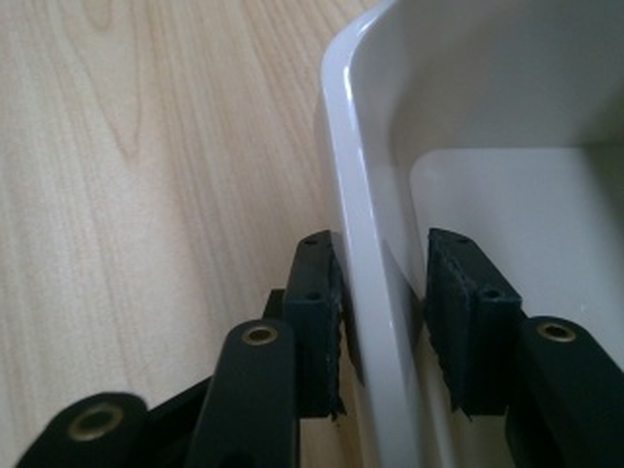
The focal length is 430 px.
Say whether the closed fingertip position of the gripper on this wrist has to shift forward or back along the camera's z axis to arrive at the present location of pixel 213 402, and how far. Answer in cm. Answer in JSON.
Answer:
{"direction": "back", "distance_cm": 5.6}

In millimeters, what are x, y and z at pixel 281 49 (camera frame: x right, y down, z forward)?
(-11, -68, 158)

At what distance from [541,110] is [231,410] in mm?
147

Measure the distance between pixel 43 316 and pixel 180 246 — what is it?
40mm

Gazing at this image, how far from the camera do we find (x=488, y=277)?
0.075 m

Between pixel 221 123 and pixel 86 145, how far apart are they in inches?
1.63

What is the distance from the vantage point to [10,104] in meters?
0.138

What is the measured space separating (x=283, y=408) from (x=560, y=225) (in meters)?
0.146

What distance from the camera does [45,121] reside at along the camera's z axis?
138mm

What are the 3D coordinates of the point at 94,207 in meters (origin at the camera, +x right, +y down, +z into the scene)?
(-0.065, -0.008, 0.133)

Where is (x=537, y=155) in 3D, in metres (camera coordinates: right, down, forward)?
(0.092, -0.032, 0.165)

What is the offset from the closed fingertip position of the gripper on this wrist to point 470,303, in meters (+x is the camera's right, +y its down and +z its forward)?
(0.009, 0.005, -0.040)

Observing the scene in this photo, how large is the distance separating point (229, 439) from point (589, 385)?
47mm

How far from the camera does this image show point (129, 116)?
0.467 ft

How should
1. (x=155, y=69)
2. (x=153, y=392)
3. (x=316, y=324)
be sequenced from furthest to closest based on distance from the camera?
(x=155, y=69) > (x=153, y=392) > (x=316, y=324)

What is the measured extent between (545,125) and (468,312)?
0.391 ft

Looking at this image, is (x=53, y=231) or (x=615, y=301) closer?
(x=53, y=231)

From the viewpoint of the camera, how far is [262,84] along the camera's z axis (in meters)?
0.153

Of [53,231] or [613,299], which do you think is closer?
[53,231]

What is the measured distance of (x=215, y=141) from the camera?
14.4 cm

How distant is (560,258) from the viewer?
0.504ft

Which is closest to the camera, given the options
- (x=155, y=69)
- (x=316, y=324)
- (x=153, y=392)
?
(x=316, y=324)

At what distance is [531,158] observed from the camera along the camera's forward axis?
0.538ft

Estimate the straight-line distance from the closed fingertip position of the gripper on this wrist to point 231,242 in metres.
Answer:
0.050

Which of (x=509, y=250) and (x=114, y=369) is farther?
(x=509, y=250)

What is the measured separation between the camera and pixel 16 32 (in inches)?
5.70

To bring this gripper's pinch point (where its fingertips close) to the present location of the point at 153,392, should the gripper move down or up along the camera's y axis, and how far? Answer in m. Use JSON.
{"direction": "down", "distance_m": 0.038}
